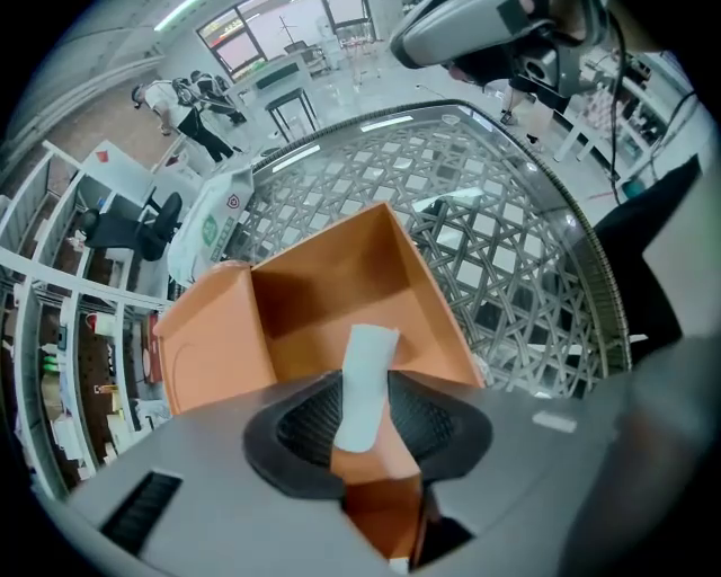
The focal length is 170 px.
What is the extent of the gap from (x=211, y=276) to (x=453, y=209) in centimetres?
22.8

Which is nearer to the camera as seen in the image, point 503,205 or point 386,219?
point 386,219

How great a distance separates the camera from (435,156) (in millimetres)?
188

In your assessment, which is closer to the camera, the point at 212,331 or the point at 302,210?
the point at 212,331

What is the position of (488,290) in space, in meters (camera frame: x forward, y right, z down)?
(0.140, 0.118, 0.002)

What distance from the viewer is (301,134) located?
1.38 m

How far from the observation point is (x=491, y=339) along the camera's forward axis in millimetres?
128

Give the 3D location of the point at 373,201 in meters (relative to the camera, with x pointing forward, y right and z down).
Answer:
(0.190, 0.012, -0.104)

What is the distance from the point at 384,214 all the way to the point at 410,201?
0.317 feet

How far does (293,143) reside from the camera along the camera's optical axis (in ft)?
0.77

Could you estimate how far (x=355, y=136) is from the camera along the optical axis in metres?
0.22

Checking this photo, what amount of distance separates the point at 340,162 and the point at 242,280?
221 mm

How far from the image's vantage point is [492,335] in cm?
12.9

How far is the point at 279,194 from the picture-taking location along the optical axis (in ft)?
0.74

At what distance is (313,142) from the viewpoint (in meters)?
0.23

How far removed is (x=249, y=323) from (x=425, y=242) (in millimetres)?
165

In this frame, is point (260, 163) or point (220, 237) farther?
point (260, 163)

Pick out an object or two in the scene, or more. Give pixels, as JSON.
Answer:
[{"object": "pale strip", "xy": [368, 366]}, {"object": "box", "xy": [328, 294]}]
